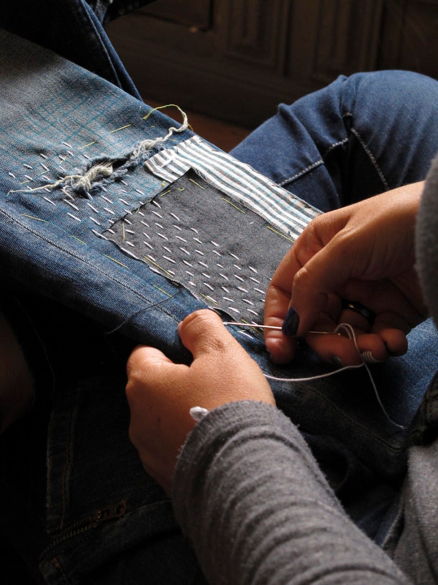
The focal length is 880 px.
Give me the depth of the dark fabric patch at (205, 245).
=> Roughly 50.7 cm.
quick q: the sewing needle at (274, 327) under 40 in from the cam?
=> Yes.
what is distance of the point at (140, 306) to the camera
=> Roughly 46.6 cm.
